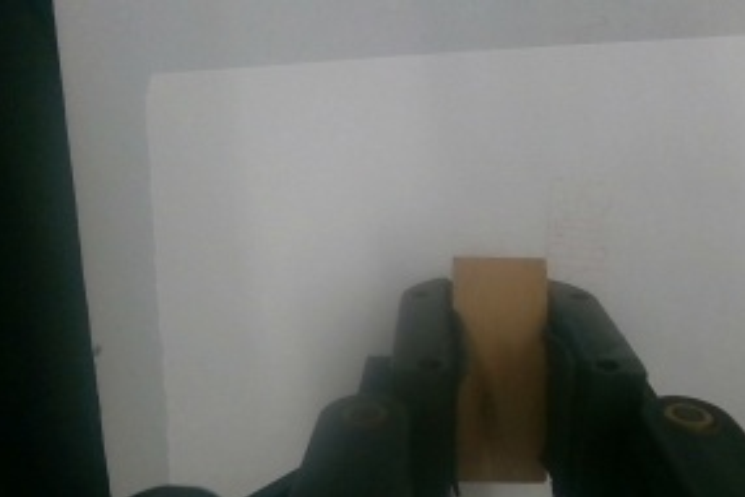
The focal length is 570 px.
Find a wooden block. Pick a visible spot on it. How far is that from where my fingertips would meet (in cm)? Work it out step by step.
Where the fingertips would meet: pixel (491, 345), depth ≈ 11.2 cm
Wooden block: pixel (498, 284), depth ≈ 9.0 cm
Forward = object depth − fingertip depth = 9.0 − 11.2 = -2.2 cm
Right of the fingertips ≈ -0.1 cm
Down from the fingertips ≈ -1.1 cm
Straight-line distance = √(forward² + right² + down²) = √((-2.2)² + (-0.1)² + (-1.1)²) = 2.5 cm
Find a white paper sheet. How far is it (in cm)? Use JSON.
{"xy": [644, 162], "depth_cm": 11.7}
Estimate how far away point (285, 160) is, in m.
0.11
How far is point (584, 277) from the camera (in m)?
0.11
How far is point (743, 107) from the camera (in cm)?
12.0
